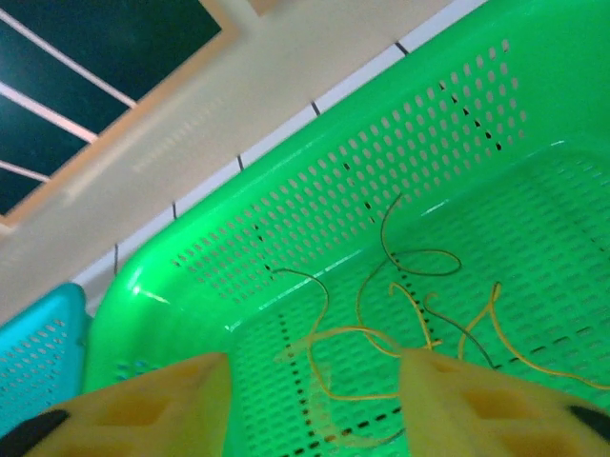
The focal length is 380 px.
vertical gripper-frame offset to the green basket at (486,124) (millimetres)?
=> 31 mm up in the wrist view.
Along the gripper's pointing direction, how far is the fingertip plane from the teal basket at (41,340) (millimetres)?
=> About 164 mm, forward only.
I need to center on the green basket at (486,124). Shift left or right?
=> The green basket at (486,124)? right.
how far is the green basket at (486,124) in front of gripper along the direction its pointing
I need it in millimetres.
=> 157 mm forward.
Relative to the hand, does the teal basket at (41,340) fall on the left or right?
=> Going by the photo, left.
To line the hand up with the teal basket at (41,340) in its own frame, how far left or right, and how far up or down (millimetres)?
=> The gripper should go 217 mm left and 142 mm down.
